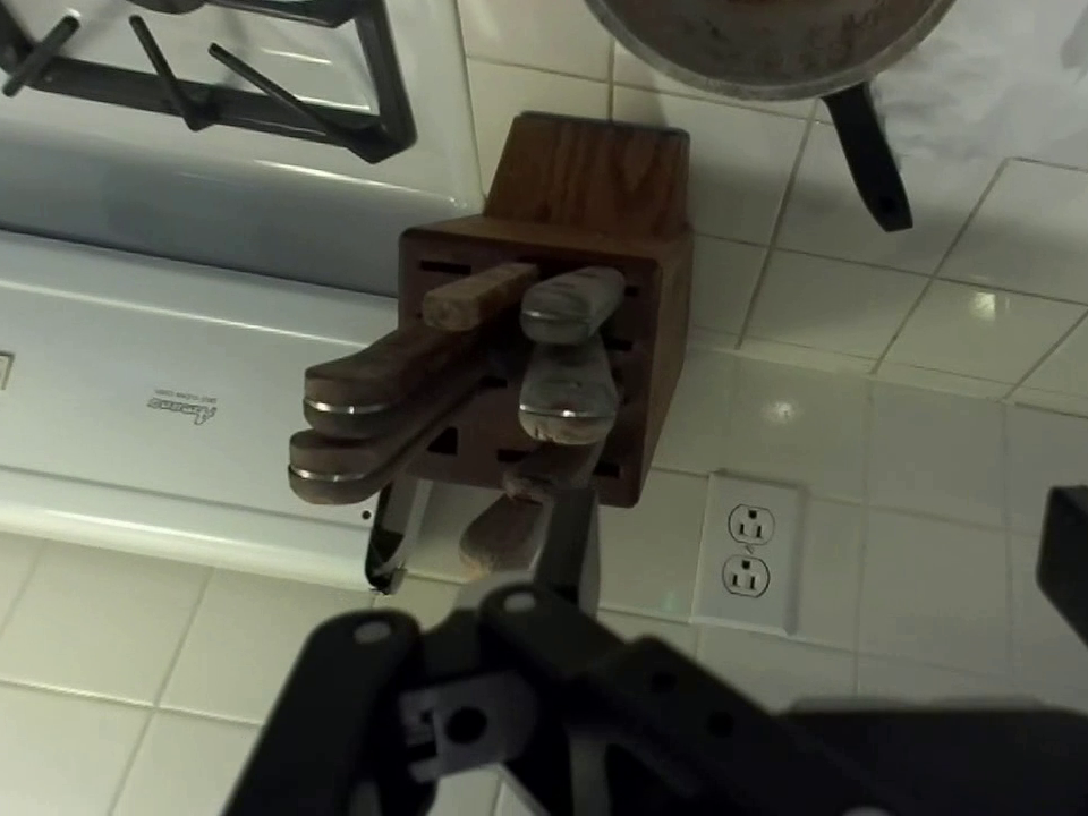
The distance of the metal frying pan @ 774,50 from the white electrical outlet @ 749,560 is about 344 millimetres.
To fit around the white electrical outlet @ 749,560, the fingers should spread 70 millimetres.
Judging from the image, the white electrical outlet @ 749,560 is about 108 millimetres long.
